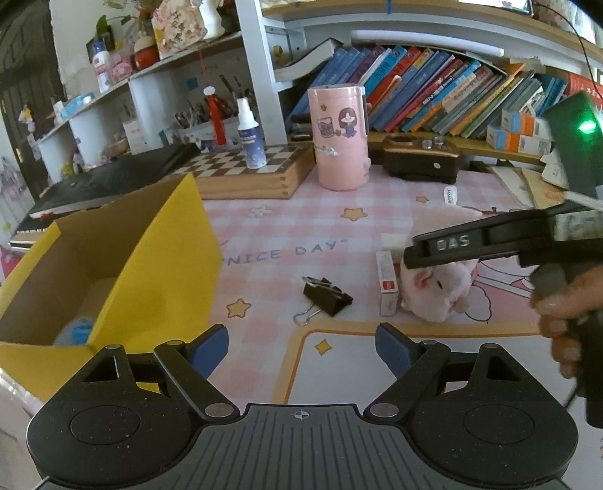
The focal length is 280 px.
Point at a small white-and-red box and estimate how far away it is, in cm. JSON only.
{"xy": [387, 286], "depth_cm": 22.5}
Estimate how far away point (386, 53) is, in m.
0.419
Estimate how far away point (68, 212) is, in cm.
60.4
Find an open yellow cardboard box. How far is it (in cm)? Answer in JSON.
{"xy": [166, 264], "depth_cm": 19.9}
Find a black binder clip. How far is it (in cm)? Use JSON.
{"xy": [326, 297], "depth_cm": 24.9}
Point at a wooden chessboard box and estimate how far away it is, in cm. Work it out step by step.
Pixel: (249, 173)
Endpoints: (243, 149), (247, 199)
Size in the image = sqrt((247 - 243)^2 + (199 - 149)^2) = 50 px
Physical size: about 8.1 cm
Depth = focal length * physical size / size in the image = 280 * 8.1 / 50 = 45.4 cm
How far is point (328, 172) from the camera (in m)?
0.416
